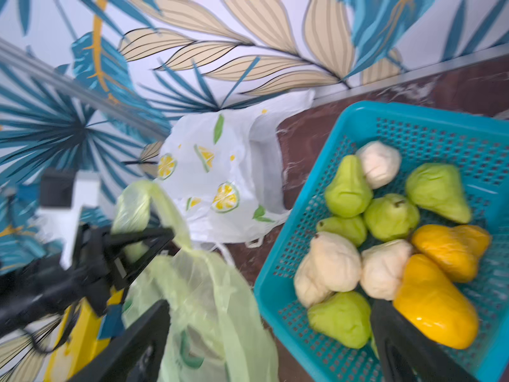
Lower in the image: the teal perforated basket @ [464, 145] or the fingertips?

The fingertips

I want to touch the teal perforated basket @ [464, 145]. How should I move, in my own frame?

Right 25.3 cm, up 0.9 cm, forward 21.3 cm

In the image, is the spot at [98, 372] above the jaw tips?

No

